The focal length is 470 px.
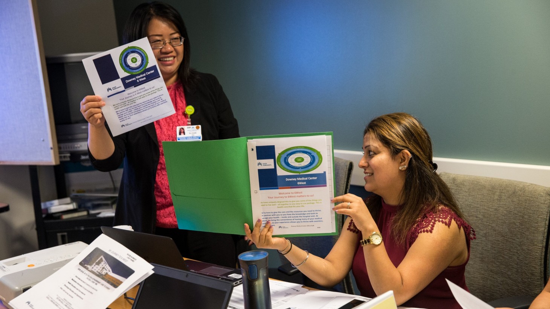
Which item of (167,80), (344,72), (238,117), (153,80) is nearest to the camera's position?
(153,80)

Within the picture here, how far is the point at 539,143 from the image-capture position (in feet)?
6.44

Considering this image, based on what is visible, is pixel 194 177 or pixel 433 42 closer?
pixel 194 177

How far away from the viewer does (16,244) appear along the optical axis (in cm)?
350

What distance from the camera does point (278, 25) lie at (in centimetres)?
303

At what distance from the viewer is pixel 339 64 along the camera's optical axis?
2.69 m

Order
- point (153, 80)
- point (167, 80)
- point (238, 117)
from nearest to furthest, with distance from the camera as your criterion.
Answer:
point (153, 80) → point (167, 80) → point (238, 117)

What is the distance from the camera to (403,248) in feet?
5.17

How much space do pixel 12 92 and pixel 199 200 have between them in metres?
2.13

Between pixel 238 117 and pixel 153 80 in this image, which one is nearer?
pixel 153 80

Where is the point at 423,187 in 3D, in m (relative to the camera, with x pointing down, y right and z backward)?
(0.11, 0.50, -1.60)

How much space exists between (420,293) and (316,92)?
1.58m

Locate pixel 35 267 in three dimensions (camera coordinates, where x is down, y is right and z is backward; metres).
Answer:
(0.41, -0.87, -1.71)

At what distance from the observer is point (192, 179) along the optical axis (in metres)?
1.48

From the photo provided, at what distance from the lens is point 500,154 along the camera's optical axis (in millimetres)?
2090

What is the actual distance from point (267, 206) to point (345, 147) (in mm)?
1437

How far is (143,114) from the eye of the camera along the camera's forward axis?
5.91 ft

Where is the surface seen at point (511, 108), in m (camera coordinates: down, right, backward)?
(-0.20, 1.02, -2.02)

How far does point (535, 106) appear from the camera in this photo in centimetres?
195

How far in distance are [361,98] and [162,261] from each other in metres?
1.53

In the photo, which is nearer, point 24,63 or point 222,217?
point 222,217

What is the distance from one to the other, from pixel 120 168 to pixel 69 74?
863mm

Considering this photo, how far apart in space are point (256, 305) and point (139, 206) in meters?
0.96
